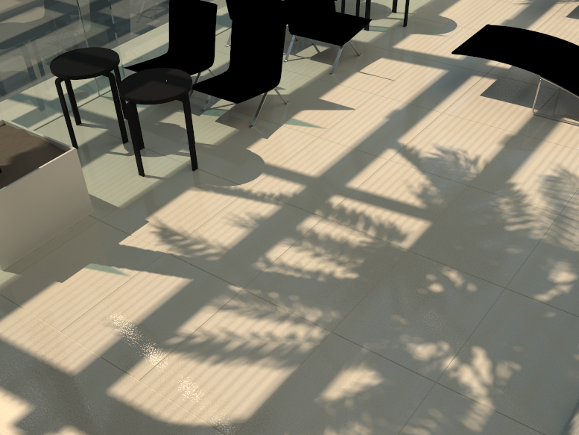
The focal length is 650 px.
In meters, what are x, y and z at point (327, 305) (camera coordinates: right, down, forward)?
(0.29, 0.66, 4.84)

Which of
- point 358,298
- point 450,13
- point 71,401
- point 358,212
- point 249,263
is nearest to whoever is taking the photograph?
point 71,401

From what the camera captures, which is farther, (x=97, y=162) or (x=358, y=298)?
(x=97, y=162)

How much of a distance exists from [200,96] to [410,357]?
446 centimetres

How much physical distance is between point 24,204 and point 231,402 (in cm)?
247

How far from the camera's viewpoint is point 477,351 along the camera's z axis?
4437mm

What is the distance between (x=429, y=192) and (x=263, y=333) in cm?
227

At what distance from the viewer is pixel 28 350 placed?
4.52m

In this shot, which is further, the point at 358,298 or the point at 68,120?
the point at 68,120

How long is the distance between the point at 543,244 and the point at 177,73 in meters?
3.61

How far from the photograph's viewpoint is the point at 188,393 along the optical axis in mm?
4169

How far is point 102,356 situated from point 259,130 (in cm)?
335

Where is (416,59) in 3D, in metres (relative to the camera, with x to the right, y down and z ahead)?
(1.53, -1.88, 8.37)

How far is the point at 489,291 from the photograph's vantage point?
4.93 meters

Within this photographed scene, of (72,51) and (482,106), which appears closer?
(72,51)

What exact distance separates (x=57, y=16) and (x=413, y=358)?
517 centimetres

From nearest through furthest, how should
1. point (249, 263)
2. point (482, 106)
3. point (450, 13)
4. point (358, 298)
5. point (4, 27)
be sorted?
1. point (358, 298)
2. point (249, 263)
3. point (4, 27)
4. point (482, 106)
5. point (450, 13)

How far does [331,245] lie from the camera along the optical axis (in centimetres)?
544

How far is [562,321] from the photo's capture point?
15.3 ft

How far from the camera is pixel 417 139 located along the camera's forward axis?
680cm

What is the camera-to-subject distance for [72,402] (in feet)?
13.5

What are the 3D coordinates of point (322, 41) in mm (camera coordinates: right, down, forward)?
(378, -2038, 8138)

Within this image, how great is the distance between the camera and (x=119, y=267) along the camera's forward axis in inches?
207
